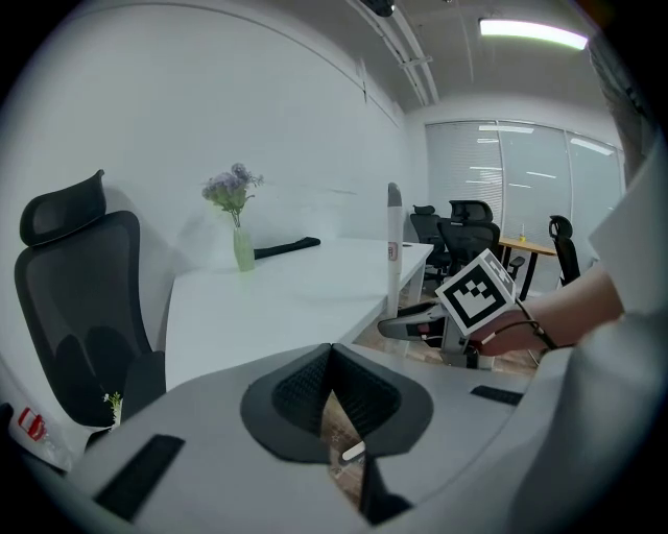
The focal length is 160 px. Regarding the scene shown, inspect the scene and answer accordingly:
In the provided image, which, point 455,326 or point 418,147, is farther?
point 418,147

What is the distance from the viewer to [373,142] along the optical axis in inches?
46.03

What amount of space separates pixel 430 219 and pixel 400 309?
7.209 feet

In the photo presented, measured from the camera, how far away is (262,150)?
22.08 inches

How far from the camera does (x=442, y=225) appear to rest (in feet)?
3.313

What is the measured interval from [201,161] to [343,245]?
0.679m

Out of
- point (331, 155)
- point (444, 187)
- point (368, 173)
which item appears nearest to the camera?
point (331, 155)

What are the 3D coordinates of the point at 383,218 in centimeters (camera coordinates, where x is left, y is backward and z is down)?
(-52.6, -151.7, -50.2)

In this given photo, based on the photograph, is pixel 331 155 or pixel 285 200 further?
pixel 331 155

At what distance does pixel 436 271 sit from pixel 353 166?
1816 millimetres

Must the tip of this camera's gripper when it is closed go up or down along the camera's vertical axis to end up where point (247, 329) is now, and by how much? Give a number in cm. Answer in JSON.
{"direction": "down", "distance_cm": 2.5}

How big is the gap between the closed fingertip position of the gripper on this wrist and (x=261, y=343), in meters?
0.102

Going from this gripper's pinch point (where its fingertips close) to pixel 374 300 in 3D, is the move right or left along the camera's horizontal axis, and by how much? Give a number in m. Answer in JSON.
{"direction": "right", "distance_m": 0.057}

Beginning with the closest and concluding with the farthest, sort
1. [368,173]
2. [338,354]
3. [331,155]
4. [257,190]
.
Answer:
[338,354] → [257,190] → [331,155] → [368,173]

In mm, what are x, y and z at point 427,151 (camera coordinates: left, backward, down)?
(-1394, -1780, -1698)

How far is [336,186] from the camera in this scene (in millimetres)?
942

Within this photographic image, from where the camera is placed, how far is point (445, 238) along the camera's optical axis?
1.066 metres

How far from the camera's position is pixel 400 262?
22.2cm

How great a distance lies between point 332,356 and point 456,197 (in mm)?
2591

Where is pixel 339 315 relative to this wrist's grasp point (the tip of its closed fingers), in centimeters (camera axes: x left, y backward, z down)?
(-0.3, -9.4, 1.0)

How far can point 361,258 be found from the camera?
49.3cm

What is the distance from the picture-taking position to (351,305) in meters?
0.229

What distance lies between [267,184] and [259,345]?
685mm

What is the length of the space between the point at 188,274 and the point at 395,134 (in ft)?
7.555

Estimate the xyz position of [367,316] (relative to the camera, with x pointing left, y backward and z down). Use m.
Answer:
(-0.049, -0.204, 0.066)

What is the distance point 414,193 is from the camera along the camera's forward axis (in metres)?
2.056

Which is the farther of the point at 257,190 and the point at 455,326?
the point at 257,190
